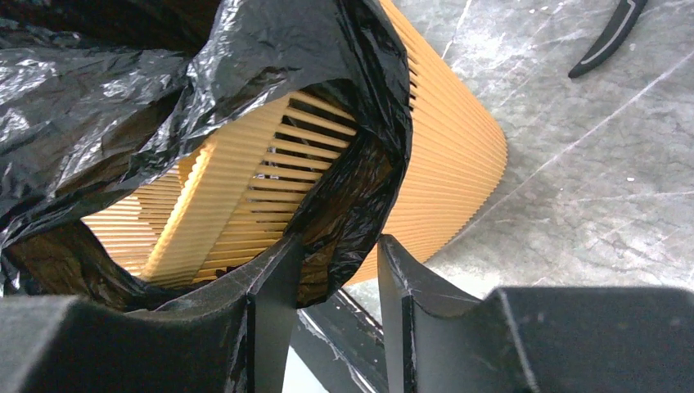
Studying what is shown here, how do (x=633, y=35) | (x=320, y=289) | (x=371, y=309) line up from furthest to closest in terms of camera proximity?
1. (x=371, y=309)
2. (x=633, y=35)
3. (x=320, y=289)

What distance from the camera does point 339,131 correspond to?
0.133m

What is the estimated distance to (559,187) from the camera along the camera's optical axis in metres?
0.308

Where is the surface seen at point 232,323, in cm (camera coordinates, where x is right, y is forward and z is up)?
(-2.2, 6.5, -2.4)

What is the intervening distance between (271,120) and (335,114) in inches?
1.02

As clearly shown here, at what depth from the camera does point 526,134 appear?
32.9cm

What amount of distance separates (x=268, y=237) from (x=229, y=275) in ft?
0.165

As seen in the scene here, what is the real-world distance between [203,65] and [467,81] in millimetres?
332

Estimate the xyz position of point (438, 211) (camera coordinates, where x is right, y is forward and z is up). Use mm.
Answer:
(66, 277, -13)

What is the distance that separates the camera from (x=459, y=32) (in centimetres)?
38.1

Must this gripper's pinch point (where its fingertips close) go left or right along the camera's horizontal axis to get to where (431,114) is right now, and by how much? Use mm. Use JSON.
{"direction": "right", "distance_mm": 47}

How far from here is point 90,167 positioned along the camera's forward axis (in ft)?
0.331

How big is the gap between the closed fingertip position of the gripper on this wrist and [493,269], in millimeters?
238

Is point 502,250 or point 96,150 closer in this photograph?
point 96,150

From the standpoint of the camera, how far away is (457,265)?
0.358m

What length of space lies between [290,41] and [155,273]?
0.289 ft

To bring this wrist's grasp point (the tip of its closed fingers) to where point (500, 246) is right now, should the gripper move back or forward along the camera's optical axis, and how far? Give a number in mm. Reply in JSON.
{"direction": "forward", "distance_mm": 185}

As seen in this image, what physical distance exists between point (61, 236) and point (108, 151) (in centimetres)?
3.7

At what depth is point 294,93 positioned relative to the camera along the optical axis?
0.365ft

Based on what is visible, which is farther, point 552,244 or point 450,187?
point 552,244

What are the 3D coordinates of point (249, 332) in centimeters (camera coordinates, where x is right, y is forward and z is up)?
(-2.2, 7.5, -2.9)

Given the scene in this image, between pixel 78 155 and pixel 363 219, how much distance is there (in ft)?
0.318

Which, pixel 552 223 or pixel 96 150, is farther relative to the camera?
pixel 552 223

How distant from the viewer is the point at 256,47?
0.093 m

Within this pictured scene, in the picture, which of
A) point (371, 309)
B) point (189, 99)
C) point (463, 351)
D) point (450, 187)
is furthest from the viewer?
point (371, 309)

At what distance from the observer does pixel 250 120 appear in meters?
0.105

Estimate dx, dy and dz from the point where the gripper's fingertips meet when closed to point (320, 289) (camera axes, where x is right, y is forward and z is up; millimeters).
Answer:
(-8, 4, -22)
